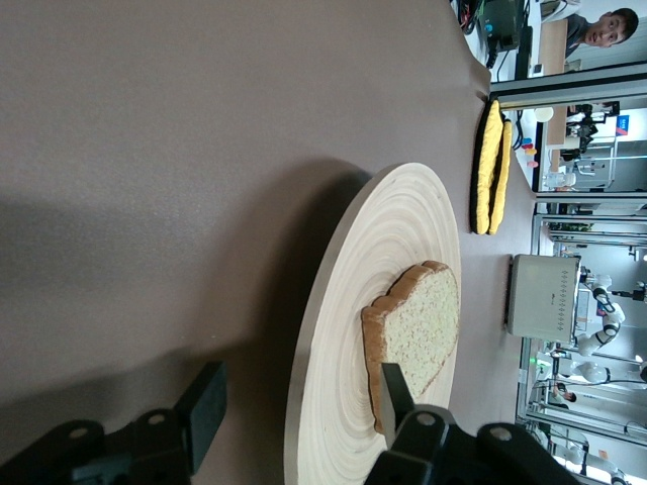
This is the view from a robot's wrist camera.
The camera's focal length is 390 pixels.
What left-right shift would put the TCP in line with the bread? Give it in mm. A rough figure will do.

80 right

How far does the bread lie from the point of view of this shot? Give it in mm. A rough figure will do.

328

